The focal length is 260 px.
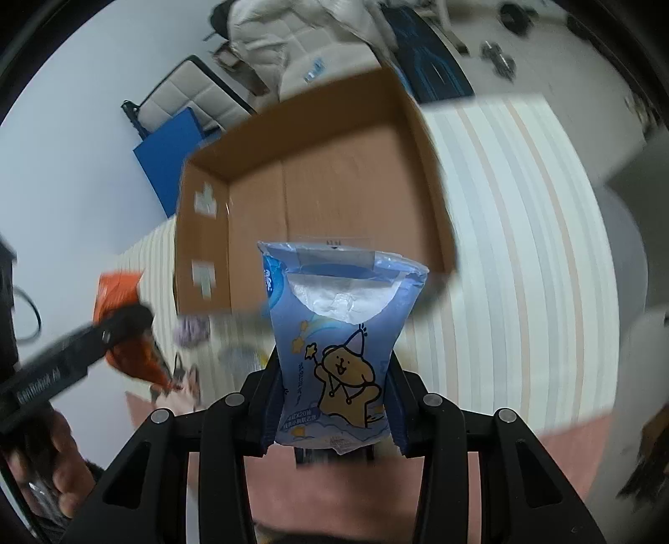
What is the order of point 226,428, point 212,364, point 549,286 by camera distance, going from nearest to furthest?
point 226,428
point 549,286
point 212,364

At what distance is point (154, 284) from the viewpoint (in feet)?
1.651

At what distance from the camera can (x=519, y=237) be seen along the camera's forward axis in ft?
0.795

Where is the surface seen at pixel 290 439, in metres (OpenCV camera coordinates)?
(-0.019, 0.070, 0.104)

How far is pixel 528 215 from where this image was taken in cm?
23.7

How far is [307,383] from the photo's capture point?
96 mm

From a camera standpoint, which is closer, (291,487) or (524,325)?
(524,325)

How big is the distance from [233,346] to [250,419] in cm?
34.2

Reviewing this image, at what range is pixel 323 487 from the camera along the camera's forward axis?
30.5 cm

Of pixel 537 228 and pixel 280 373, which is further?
pixel 537 228

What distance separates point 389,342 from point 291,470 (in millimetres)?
363

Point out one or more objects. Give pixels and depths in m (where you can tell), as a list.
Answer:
- cardboard box (318,184): 0.335 m
- table (523,251): 0.239 m
- light blue packet (339,347): 0.093 m
- orange packet (131,357)

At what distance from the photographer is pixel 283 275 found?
0.095m

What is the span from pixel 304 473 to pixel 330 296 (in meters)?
0.362

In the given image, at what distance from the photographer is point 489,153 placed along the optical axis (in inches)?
10.18

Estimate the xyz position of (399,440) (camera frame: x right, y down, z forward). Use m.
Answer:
(0.022, 0.049, 0.072)

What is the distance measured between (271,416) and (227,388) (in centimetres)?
36.4

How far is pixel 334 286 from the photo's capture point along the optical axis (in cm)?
9.4
